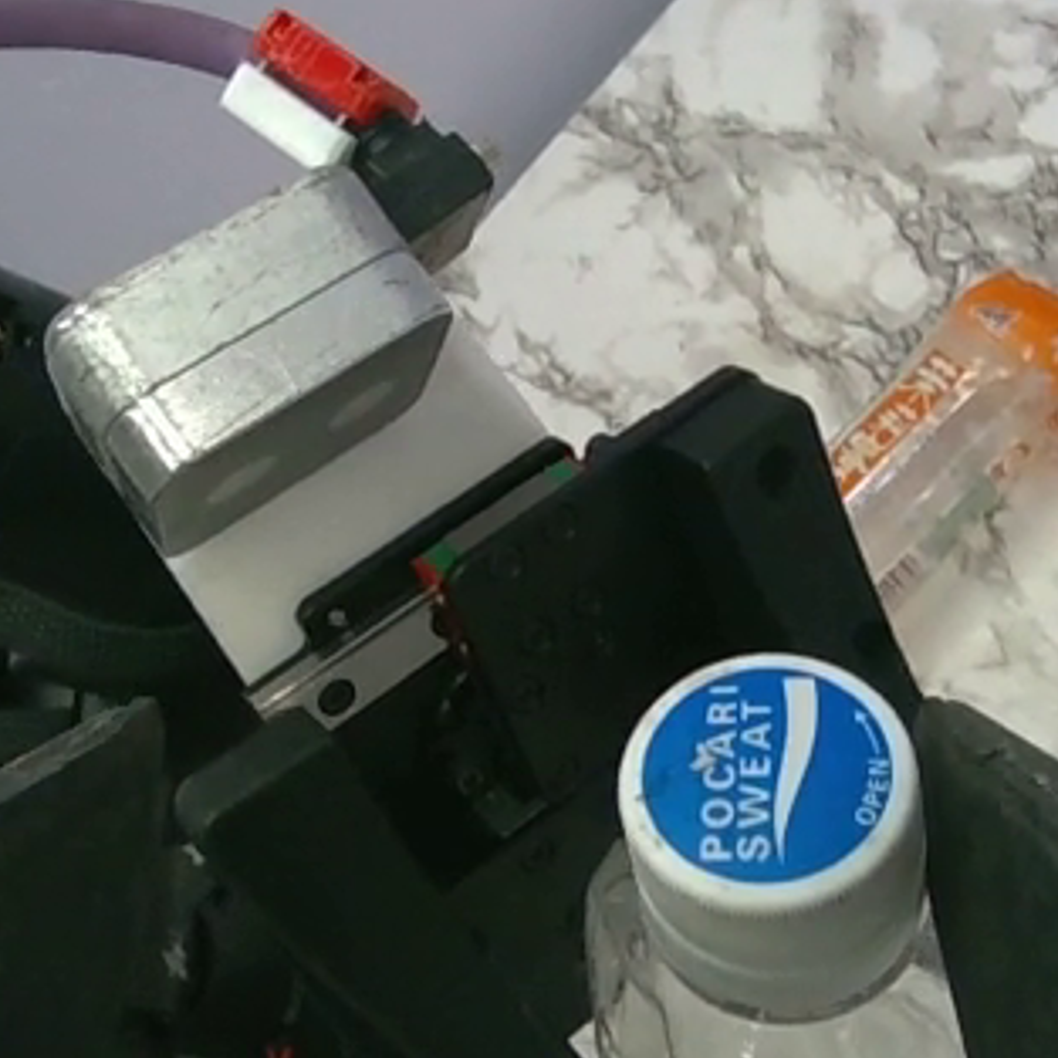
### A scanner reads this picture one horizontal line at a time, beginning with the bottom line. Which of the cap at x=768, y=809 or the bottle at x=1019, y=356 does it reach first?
the cap

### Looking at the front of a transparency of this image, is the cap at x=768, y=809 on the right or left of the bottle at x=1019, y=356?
left

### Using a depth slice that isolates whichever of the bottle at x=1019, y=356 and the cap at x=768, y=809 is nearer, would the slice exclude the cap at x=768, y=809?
no

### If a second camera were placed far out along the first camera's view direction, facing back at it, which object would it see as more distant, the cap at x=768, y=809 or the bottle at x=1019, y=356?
the cap

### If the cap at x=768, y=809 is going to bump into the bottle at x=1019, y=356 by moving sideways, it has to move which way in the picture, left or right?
right

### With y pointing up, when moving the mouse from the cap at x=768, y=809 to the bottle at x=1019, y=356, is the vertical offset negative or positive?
positive

